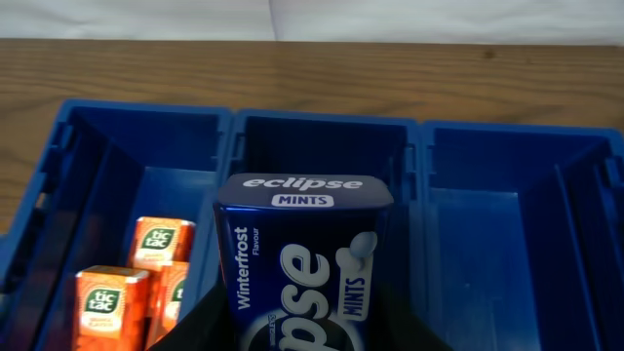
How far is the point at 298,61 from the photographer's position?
0.287m

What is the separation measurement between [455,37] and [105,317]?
33.3 cm

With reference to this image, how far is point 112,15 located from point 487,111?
1.079 feet

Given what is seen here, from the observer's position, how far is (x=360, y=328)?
0.067m

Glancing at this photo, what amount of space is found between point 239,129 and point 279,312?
0.116 m

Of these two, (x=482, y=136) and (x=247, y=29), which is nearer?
(x=482, y=136)

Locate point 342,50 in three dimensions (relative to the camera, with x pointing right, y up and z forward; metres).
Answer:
(0.030, 0.117, 0.290)

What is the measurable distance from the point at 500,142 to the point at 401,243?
80 mm

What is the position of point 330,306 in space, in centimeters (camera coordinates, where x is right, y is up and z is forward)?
(0.4, -2.8, 7.0)

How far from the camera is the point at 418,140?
162 millimetres

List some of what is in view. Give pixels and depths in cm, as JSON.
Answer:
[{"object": "tray", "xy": [507, 196], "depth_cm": 22.7}, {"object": "dark blue mint box", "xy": [303, 254], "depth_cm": 6.6}]

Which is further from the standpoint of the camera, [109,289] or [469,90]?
[469,90]

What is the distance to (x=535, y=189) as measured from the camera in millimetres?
208

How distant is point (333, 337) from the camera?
0.070m

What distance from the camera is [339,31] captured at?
0.915 feet

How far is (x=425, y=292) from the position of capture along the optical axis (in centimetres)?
13.5

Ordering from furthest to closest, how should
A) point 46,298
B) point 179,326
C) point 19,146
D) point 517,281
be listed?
point 19,146 → point 517,281 → point 46,298 → point 179,326

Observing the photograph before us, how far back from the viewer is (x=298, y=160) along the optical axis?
0.661 feet
